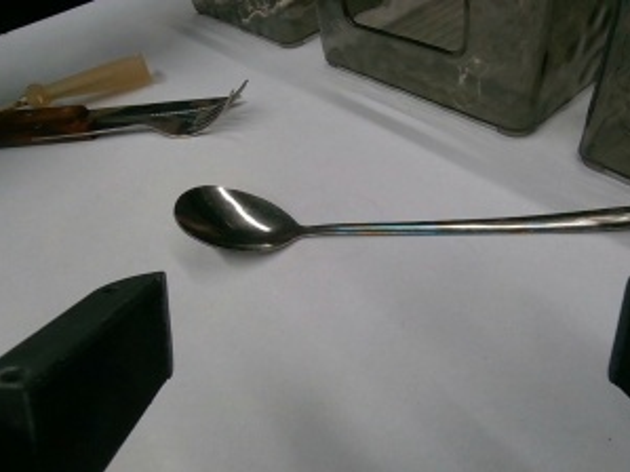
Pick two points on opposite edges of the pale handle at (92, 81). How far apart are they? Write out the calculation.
Physical size ≈ 8.3 cm
Opposite edges: (26, 99), (146, 68)
Size in the image = √((146 - 26)² + (99 - 68)²) = 124 px
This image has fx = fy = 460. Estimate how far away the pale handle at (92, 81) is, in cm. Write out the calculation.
Depth = focal length × physical size / size in the image = 460 × 8.3 / 124 = 30.8 cm
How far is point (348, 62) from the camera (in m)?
0.274
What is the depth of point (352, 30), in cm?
25.3
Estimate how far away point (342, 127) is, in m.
0.242
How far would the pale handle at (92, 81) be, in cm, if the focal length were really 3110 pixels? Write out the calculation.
Depth = focal length × physical size / size in the image = 3110 × 8.3 / 124 = 208.2 cm
